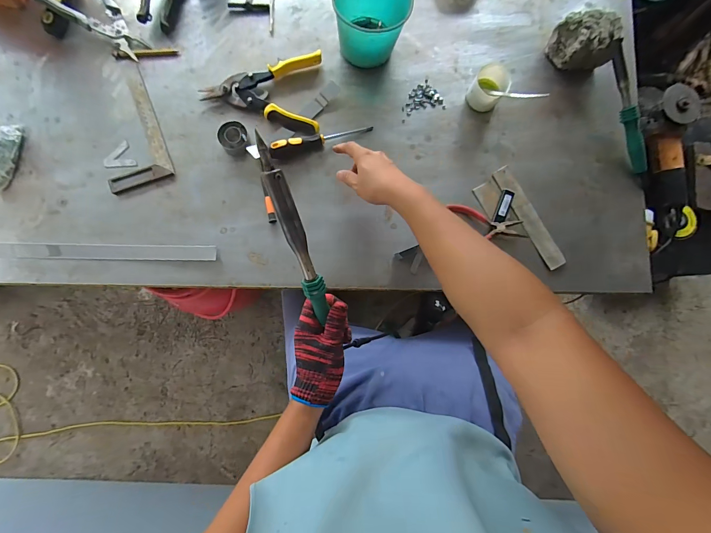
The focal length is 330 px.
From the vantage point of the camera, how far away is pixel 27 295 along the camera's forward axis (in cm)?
124.0

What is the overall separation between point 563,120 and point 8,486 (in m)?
2.00

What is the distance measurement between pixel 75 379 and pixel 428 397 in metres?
1.40

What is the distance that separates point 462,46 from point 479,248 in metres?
0.52

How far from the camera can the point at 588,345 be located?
11.65 inches

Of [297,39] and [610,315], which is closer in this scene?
[297,39]

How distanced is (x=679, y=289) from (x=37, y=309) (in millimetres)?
2672

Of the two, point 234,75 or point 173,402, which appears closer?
point 234,75

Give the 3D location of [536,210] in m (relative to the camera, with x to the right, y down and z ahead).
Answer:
(0.357, -0.110, 0.667)

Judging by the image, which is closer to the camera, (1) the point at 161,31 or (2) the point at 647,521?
(2) the point at 647,521

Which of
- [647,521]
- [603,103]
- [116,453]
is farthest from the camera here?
[116,453]

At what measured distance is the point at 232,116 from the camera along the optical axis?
2.032 ft

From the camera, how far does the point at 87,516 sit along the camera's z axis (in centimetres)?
105.3

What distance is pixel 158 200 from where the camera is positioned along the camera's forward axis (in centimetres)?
59.8

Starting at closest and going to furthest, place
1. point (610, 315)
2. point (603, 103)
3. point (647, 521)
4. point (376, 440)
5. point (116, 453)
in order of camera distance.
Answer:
1. point (647, 521)
2. point (376, 440)
3. point (603, 103)
4. point (116, 453)
5. point (610, 315)

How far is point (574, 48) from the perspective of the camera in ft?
2.09

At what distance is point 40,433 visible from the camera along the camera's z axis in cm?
121.8

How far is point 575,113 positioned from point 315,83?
0.53 metres

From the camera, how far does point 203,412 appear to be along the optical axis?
1.28 m

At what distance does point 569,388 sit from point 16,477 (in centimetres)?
182.1

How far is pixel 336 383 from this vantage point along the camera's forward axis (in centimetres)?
43.4

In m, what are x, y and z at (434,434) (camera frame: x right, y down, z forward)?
(0.092, 0.198, 0.394)

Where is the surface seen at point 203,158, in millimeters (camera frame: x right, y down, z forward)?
(-285, -201, 610)
